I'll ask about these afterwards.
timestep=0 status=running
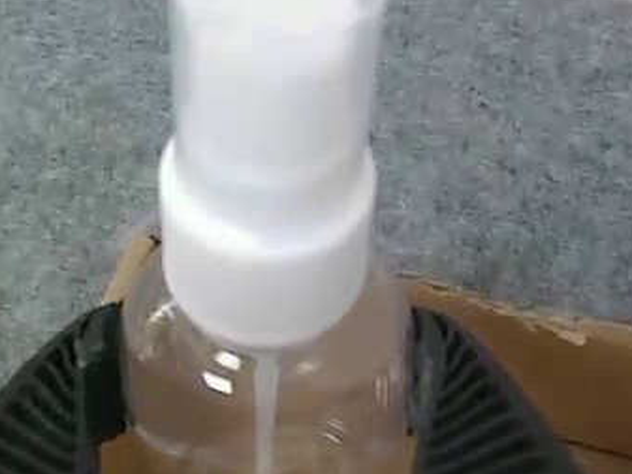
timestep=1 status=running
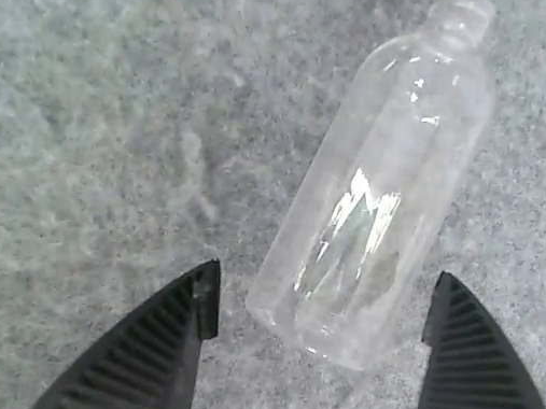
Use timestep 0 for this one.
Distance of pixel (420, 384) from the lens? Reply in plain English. 12.2 centimetres, roughly.
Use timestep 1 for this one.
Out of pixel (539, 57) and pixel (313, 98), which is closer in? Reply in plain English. Looks like pixel (313, 98).
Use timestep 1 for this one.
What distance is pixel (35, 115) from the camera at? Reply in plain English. Roughly 13.6 centimetres from the viewpoint.
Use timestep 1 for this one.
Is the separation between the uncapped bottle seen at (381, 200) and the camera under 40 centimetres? Yes.
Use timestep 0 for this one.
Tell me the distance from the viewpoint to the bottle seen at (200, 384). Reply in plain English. I'd say 12.4 centimetres.
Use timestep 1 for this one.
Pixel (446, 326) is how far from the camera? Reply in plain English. Its depth is about 10.8 centimetres.
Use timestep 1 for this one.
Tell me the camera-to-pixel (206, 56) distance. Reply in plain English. 14.7 centimetres, roughly.
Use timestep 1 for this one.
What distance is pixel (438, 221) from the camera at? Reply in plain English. Its depth is about 18.3 centimetres.
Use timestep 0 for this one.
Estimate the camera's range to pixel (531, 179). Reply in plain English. Depth: 32.4 centimetres.
